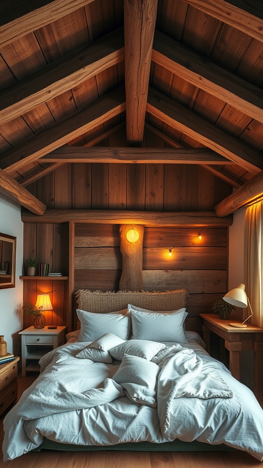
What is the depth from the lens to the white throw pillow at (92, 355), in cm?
350.8
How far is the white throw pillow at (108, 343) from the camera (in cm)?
361.3
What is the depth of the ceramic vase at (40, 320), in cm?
466.4
